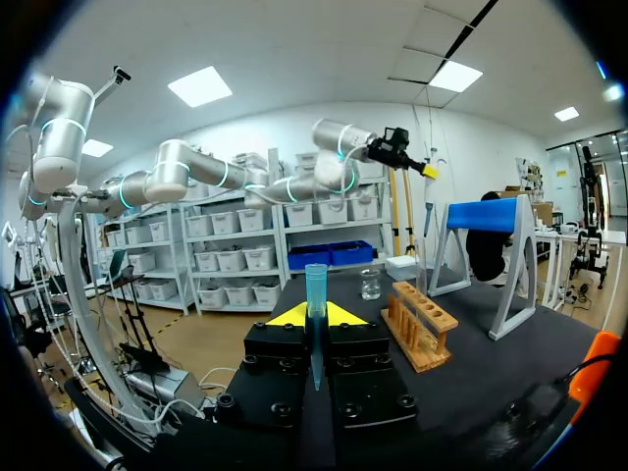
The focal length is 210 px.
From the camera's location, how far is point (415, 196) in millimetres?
2553

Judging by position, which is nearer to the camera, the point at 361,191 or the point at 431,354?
the point at 431,354

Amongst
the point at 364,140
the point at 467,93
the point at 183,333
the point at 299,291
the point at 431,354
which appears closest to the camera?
the point at 431,354

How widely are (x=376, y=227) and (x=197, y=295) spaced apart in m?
2.43

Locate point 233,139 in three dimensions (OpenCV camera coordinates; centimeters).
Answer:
(-120.2, -126.6, 257.1)

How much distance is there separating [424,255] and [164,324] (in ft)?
8.91

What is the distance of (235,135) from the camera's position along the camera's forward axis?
8.428 feet

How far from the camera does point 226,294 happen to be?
220.0cm

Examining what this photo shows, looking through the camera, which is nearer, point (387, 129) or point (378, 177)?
point (387, 129)

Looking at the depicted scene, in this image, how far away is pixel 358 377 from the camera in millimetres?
70

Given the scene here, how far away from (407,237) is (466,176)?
4.874ft

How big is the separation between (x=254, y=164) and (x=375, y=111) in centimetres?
184.3

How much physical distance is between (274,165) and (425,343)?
2.04m

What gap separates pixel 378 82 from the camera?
2.04m

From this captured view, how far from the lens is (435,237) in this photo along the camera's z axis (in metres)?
2.54

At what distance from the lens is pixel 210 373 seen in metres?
1.10

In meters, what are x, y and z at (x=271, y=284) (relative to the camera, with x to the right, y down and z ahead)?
(-0.538, 0.633, 2.296)

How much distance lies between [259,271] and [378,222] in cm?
132.7

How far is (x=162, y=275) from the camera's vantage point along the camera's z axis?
2122 millimetres

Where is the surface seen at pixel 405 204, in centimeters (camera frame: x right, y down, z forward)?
(113.6, -31.8, 250.3)

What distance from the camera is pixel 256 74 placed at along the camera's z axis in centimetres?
170.6

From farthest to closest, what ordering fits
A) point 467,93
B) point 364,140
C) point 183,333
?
point 467,93 → point 183,333 → point 364,140

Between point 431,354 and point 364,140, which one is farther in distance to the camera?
point 364,140
